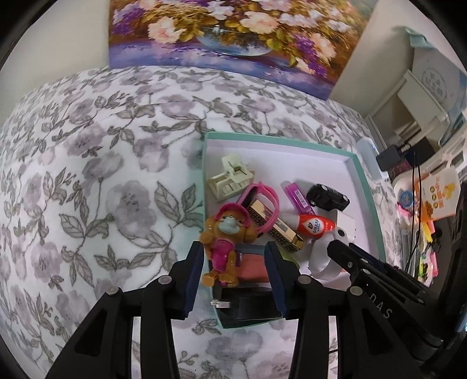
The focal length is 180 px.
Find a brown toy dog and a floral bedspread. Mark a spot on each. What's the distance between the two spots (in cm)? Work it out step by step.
Brown toy dog: pixel (231, 228), depth ≈ 15.3 cm
Floral bedspread: pixel (101, 195), depth ≈ 18.9 cm
Offset in the image plane ≈ 17.3 cm
Depth offset = 18.9 − 15.3 = 3.6 cm
Distance = √(offset in the image plane² + depth offset²) = √(17.3² + 3.6²) = 17.7 cm
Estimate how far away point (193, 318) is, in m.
0.17
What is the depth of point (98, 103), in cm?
23.9
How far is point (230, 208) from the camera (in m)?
0.17
